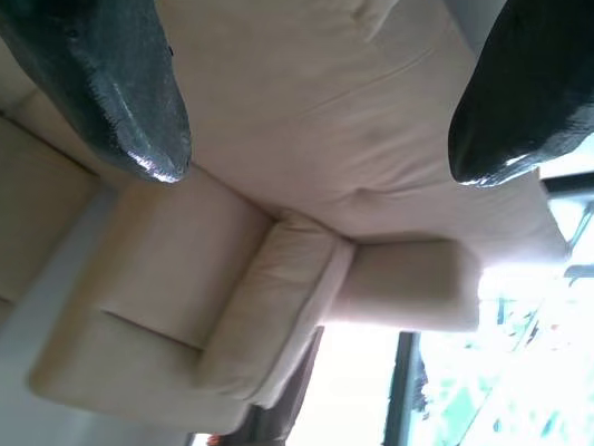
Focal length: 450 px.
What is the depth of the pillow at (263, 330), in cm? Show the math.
Physical size ≈ 44.9 cm
Edge pixels: (228, 395), (321, 227)
Apparent size = sqrt((321 - 228)^2 + (395 - 227)^2) = 192 px
Depth = focal length * physical size / apparent size = 450 * 44.9 / 192 = 105.2 cm
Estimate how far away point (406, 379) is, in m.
1.337
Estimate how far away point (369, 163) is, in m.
0.873
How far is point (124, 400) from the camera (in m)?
0.958
